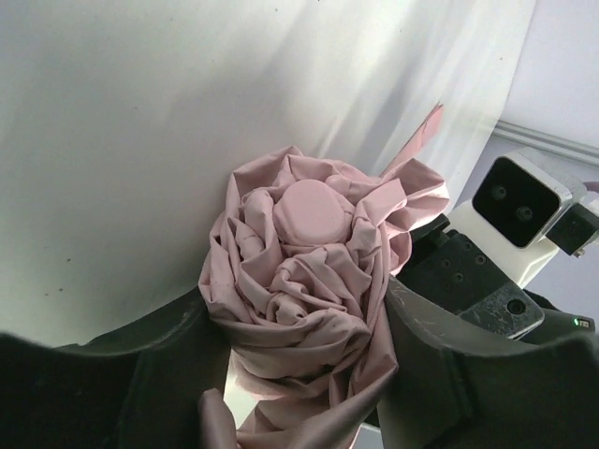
- Estimate the camera's range to the spot at [149, 267].
Options: 8 inches | 4 inches
- 4 inches
- If you stretched a string from the spot at [358, 238] straight to the spot at [345, 318], how long would it be?
- 1 inch
- Tell me the distance between the camera and the spot at [358, 238].
Options: 2 inches | 4 inches
- 4 inches
